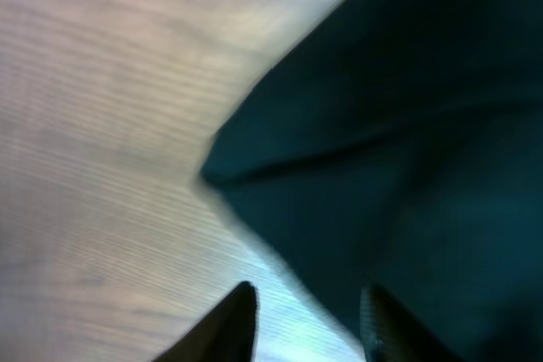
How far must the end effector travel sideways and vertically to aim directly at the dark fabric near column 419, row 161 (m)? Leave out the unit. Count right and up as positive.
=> +0.043, +0.025
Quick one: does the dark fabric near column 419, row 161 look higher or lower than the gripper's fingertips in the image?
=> higher
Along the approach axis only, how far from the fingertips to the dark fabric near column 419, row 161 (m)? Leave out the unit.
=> 0.047
